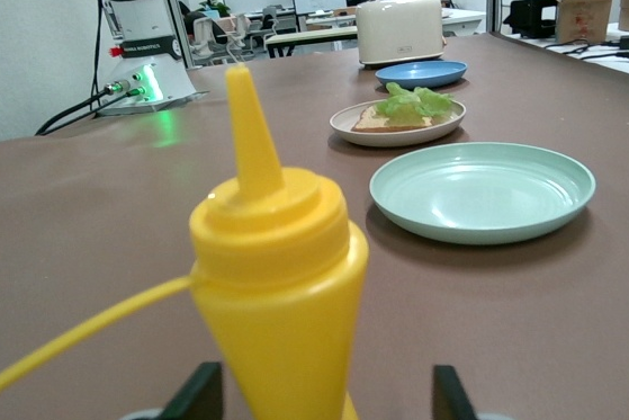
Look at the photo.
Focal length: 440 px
Are the gripper fingertips closer than 100 millimeters to the yellow squeeze bottle? Yes
